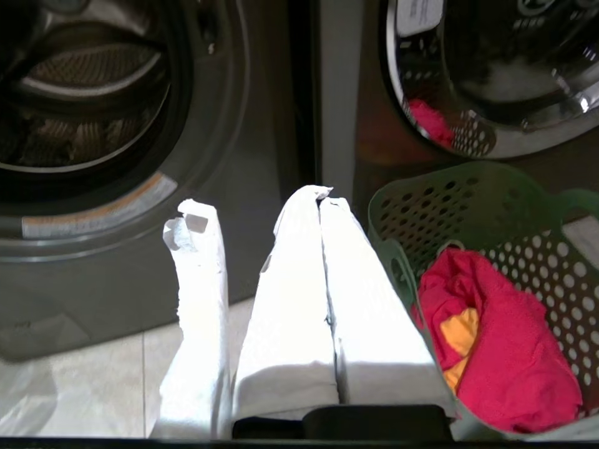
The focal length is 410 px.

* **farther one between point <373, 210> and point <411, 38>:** Point <373, 210>
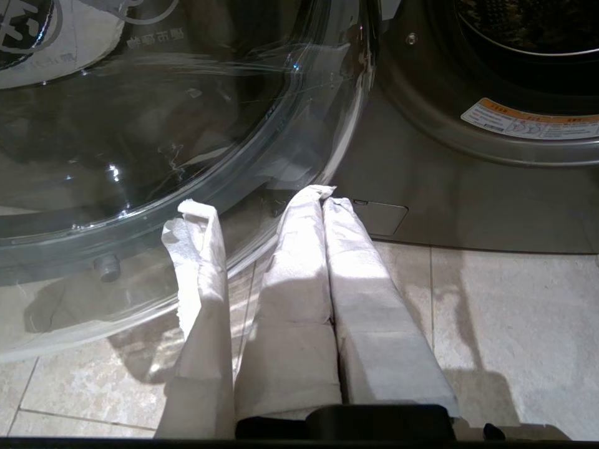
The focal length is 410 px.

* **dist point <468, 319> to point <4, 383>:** 80.6 cm
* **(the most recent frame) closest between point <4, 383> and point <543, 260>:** Point <4, 383>
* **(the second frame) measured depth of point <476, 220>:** 69.8 cm
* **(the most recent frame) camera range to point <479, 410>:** 67.3 cm
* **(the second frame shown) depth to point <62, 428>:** 61.6 cm
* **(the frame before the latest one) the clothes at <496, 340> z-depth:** 61.6 cm
